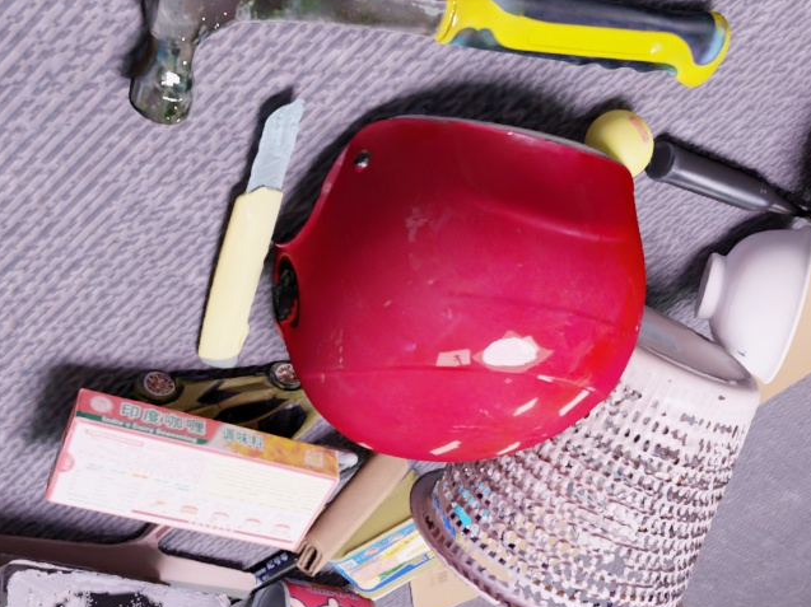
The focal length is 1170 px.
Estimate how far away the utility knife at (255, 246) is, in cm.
64.3
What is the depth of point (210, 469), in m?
0.683
